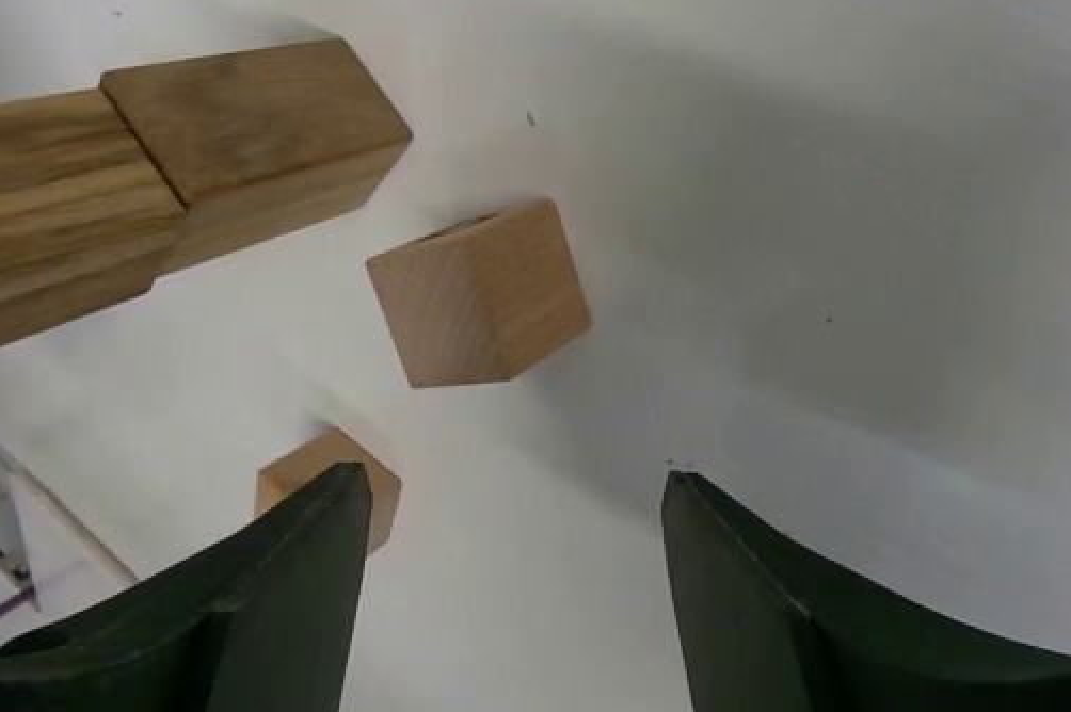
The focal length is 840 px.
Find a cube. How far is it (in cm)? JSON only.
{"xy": [478, 295], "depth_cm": 15.8}
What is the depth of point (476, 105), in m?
0.177
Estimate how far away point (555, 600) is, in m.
0.226
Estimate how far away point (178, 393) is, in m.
0.310
